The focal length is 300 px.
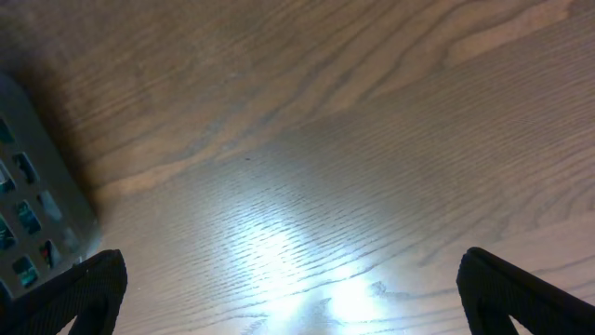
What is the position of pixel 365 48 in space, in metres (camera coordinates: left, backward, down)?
(-0.061, -0.257, -0.100)

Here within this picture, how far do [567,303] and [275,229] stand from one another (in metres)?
0.257

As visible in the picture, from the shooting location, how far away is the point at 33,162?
0.827 ft

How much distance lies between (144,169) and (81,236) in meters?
0.079

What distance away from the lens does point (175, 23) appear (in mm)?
258

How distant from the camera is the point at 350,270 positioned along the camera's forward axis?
31.3cm

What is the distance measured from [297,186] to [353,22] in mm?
153

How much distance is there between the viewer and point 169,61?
266mm

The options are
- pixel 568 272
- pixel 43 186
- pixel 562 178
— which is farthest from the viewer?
pixel 568 272

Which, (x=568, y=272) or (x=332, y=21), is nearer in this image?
(x=332, y=21)

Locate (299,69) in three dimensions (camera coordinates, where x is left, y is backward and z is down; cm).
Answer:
(-0.4, -26.3, -8.5)

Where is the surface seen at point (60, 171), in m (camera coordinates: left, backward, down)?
(0.218, -0.278, 0.005)

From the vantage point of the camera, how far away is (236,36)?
259 mm

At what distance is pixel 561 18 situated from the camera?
0.245m

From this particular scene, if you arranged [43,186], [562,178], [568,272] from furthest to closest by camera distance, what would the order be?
[568,272], [562,178], [43,186]

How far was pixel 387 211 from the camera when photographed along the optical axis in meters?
0.295

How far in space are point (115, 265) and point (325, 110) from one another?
214 mm

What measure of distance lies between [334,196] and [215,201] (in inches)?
4.61

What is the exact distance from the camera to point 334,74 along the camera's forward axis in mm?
263

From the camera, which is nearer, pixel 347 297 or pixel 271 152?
pixel 271 152

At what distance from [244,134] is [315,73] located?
85 millimetres

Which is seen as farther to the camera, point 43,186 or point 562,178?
point 562,178

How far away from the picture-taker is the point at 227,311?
332 millimetres
